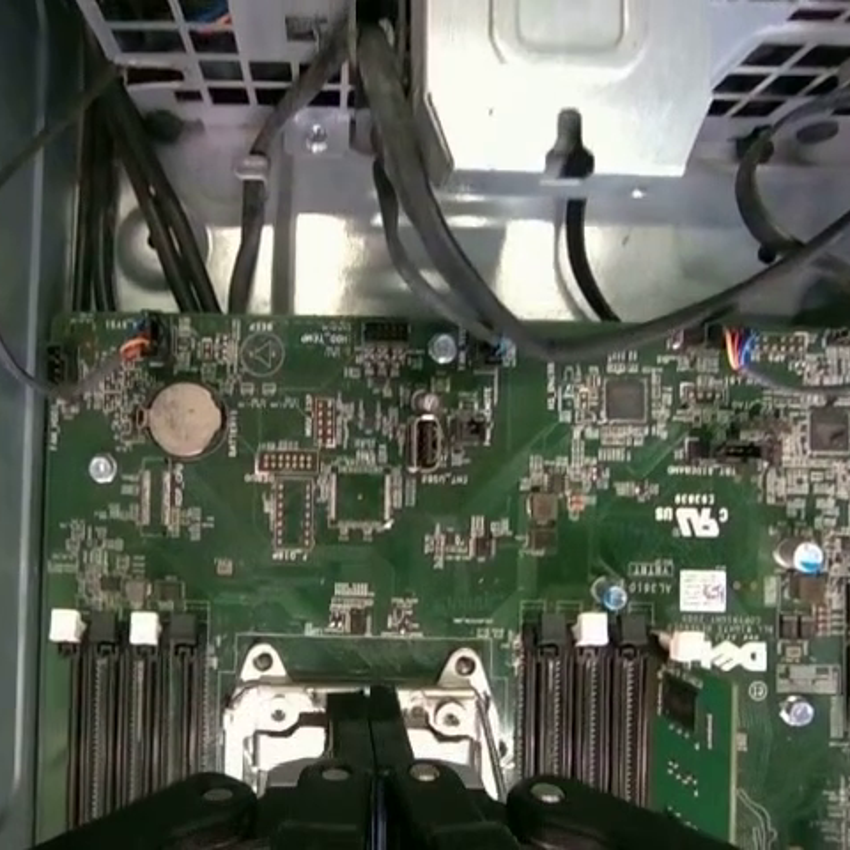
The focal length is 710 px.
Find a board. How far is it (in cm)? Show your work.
Location: (395, 494)
Edge pixels: (42, 575), (848, 587)
Size in pixels = √((848 - 42)² + (587 - 575)²) = 806 px
True size ≈ 22.6 cm
Depth = focal length × true size / size in pixels = 710 × 22.6 / 806 = 19.9 cm
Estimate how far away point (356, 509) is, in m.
0.196
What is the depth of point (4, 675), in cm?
18.0
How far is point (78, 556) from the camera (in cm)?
19.6
